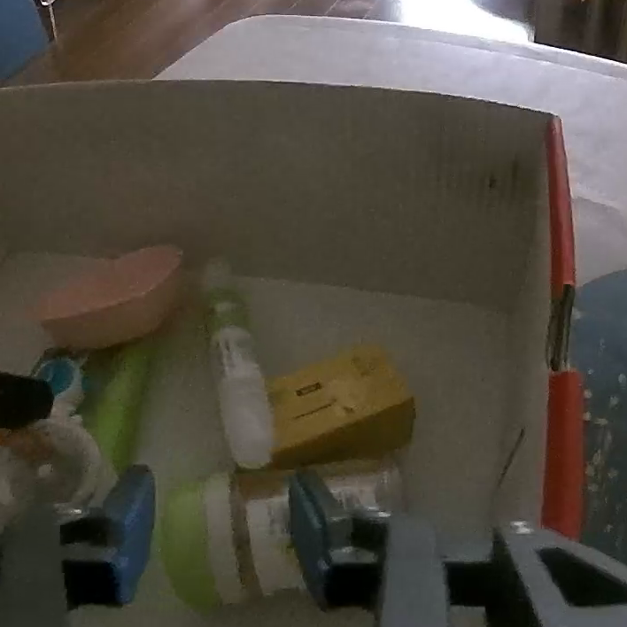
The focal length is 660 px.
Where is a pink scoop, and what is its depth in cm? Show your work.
Location: (116, 302)
Opposite edges: (45, 328), (179, 278)
Size in the image = sqrt((179 - 45)^2 + (328 - 278)^2) = 143 px
Physical size: about 6.5 cm
Distance = focal length * physical size / size in the image = 660 * 6.5 / 143 = 30.0 cm
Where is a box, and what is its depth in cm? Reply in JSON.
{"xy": [402, 221], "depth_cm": 27.0}
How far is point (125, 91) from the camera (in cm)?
26.7
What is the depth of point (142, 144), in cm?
28.7
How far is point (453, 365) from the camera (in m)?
0.27
